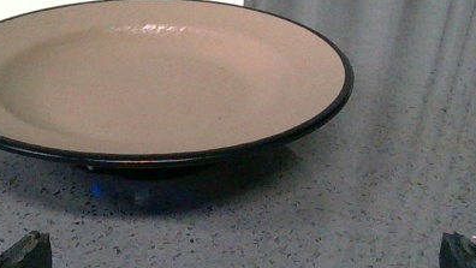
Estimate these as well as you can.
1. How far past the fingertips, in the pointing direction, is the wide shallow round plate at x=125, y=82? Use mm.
~208 mm
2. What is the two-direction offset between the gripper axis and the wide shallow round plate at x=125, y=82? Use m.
Left 0.054 m and down 0.052 m
